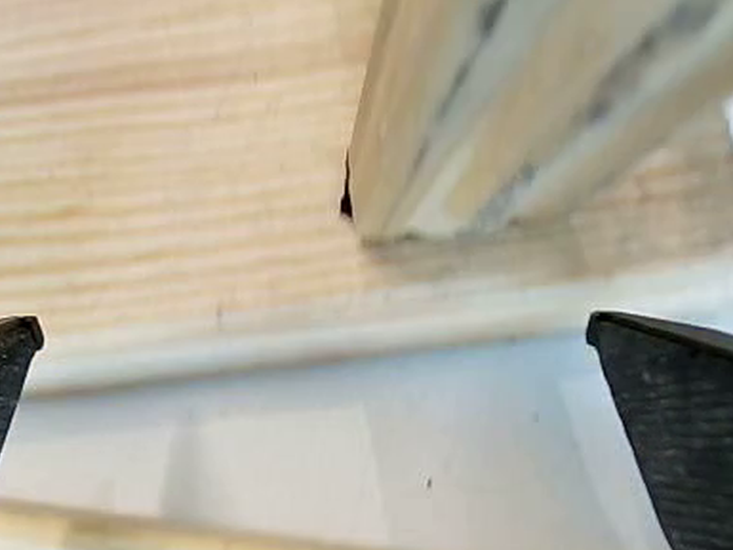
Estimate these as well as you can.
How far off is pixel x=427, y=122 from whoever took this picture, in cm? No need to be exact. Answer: It's 8 centimeters away.
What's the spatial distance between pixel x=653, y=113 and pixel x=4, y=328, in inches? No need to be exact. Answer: Somewhere around 4 inches.
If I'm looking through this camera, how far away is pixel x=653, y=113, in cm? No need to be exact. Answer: Somewhere near 8 centimeters.
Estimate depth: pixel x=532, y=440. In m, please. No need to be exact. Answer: I'd say 0.12 meters.
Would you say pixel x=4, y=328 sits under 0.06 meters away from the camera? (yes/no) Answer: No.
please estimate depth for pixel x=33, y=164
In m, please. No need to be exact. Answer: Estimated at 0.12 meters.
